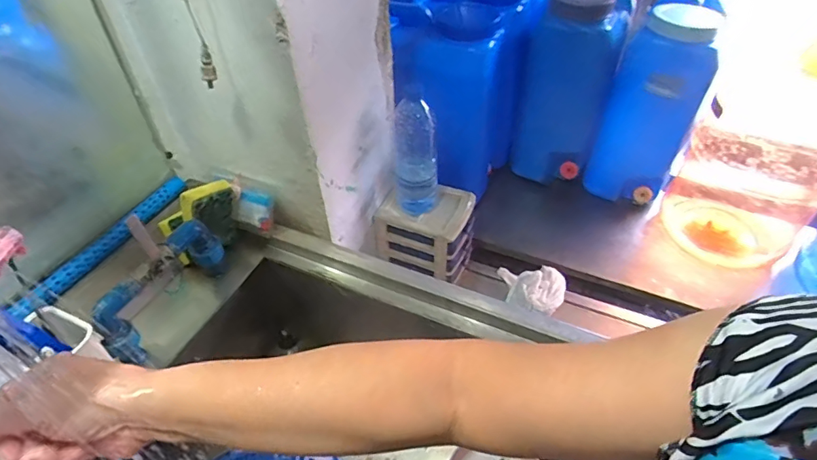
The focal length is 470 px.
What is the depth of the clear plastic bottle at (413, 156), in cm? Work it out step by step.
Endpoints: (413, 98), (417, 216)
Actual size: about 21.2 cm
Size in the image = sqrt((417 - 413)^2 + (216 - 98)^2) = 118 px
Distance from the camera = focal length * actual size / size in the image = 470 * 21.2 / 118 = 84.4 cm
